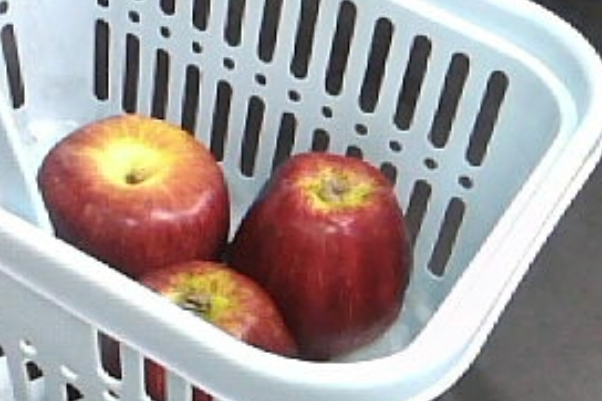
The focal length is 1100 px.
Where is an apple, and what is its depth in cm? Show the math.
Location: (326, 240)
Edges: (272, 174), (389, 324)
Apparent size = √((389 − 272)² + (324 − 174)²) = 190 px
True size ≈ 7.4 cm
Distance from the camera = focal length × true size / apparent size = 1100 × 7.4 / 190 = 42.8 cm
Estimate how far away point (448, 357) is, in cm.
28.8
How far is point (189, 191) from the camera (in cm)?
41.3
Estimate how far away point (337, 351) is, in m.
0.429
